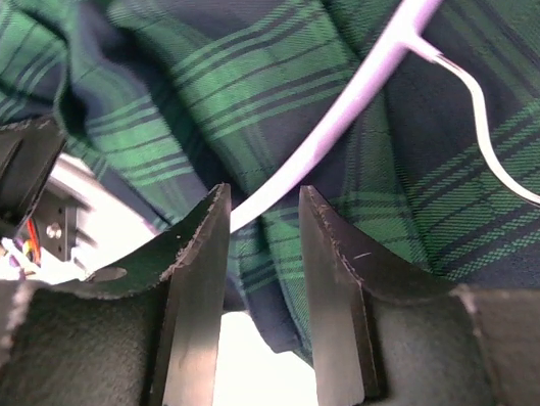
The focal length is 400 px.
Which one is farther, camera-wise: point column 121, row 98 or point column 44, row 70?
point column 44, row 70

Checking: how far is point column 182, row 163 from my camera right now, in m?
0.210

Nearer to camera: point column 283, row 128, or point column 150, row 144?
point column 283, row 128

